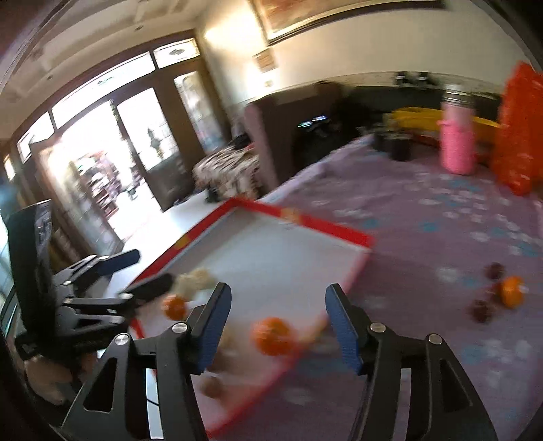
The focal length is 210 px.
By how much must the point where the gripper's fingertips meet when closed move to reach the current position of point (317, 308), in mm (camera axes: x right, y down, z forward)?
(40, 39, 68)

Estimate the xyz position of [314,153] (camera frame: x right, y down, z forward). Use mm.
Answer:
(254, -539, 1324)

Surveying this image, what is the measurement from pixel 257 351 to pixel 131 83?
342.9 centimetres

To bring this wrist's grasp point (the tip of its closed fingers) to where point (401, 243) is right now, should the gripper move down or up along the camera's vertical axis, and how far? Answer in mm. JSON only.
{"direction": "up", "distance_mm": 24}

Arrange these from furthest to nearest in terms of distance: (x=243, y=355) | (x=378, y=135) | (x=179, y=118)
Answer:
(x=179, y=118) > (x=378, y=135) > (x=243, y=355)

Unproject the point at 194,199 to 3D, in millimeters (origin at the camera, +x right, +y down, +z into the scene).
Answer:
(-1132, -464, 2675)

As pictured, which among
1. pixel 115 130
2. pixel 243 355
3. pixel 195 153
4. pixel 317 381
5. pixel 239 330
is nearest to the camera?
pixel 317 381

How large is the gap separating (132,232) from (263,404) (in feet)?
10.814

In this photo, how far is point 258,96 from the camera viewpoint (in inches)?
93.21

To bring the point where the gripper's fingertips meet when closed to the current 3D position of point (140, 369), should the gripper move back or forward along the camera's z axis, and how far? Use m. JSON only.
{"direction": "back", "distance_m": 0.074}

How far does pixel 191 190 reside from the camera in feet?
9.931

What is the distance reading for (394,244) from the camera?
0.773 ft

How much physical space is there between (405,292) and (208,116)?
349.2 centimetres

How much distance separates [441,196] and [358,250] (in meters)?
0.201

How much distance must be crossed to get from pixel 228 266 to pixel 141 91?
3243 millimetres

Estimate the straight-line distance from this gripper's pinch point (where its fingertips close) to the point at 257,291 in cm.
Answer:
11.1

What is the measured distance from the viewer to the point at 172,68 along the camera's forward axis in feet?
6.863

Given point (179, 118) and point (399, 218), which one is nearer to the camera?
point (399, 218)

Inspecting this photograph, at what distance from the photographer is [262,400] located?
0.139 m

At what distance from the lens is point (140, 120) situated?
84.53 inches

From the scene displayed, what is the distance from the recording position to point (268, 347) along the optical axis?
0.154 m

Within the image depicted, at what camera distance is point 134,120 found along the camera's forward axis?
209.1 centimetres

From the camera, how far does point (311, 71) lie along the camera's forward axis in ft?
5.364

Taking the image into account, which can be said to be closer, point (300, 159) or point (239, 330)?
point (239, 330)

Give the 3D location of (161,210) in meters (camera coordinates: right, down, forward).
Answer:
(-1.747, -0.355, 2.807)

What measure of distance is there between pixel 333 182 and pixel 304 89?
1.373 metres
